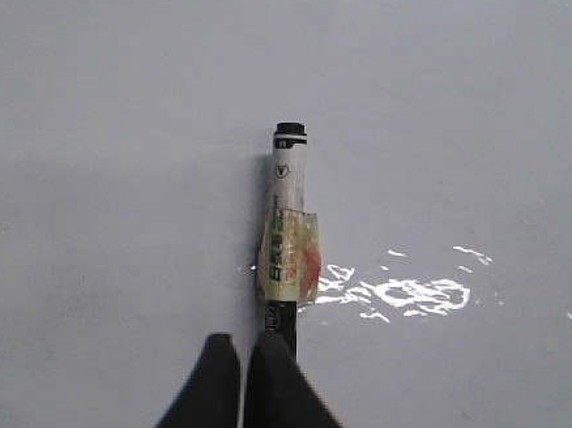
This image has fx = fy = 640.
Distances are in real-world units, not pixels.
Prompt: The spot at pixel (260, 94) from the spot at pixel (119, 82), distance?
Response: 7.0 cm.

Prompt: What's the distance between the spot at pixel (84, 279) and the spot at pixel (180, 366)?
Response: 6.2 cm.

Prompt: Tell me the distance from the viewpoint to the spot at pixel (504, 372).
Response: 32.2 cm.

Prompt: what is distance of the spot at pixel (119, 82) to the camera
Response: 31.0 cm.

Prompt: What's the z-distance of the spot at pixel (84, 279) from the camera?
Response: 30.4 cm.

